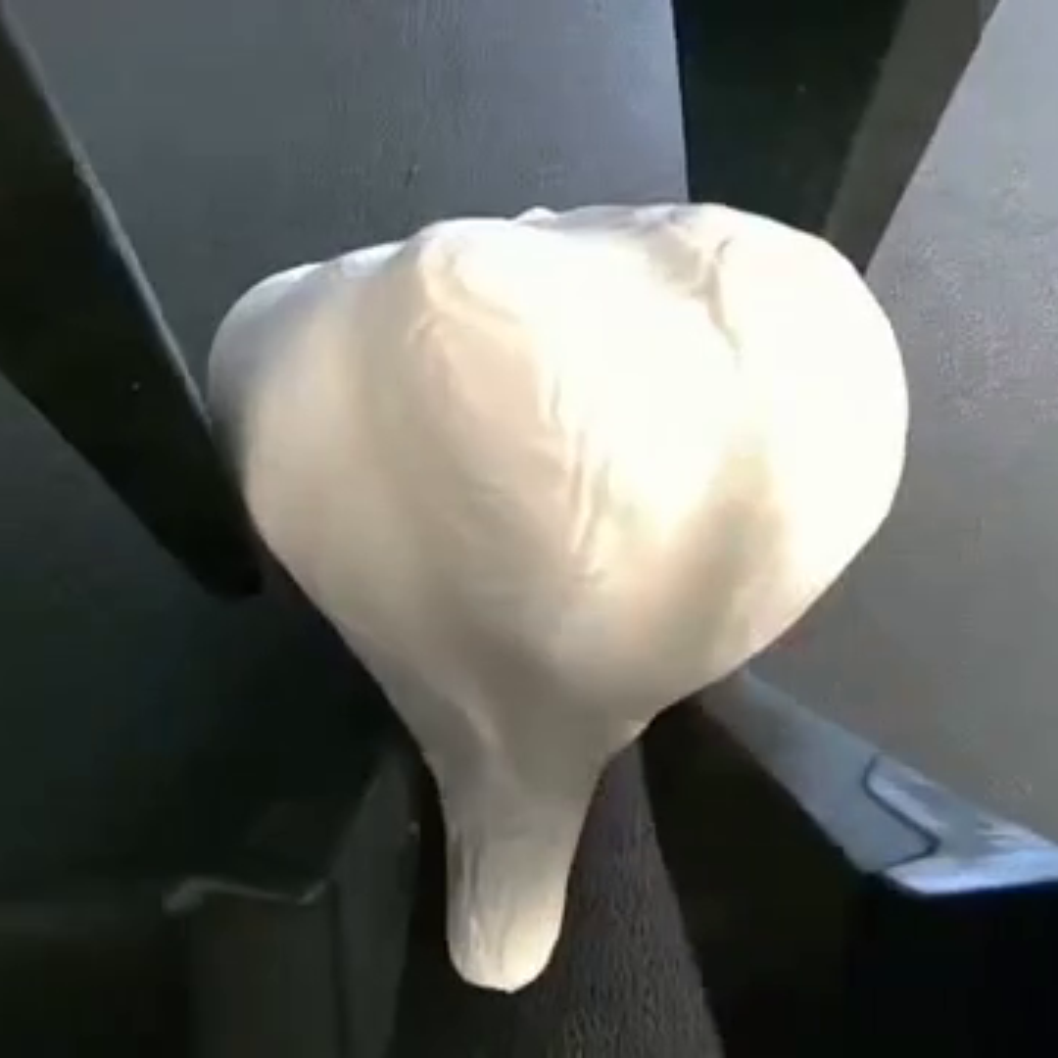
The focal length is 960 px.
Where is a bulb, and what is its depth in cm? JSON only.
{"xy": [562, 407], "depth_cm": 6.8}
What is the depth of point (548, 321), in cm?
6.9
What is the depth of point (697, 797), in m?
0.085
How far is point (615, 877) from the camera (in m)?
0.104
